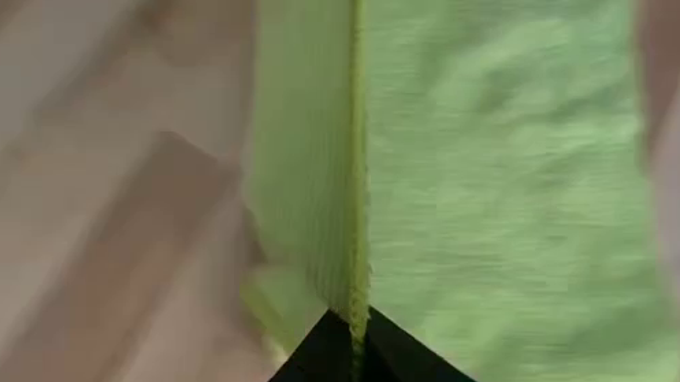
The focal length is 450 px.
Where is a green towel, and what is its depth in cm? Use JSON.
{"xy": [461, 96], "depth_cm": 21.5}
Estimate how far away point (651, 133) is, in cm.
23.5
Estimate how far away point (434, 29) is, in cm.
22.0
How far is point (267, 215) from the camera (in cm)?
19.8
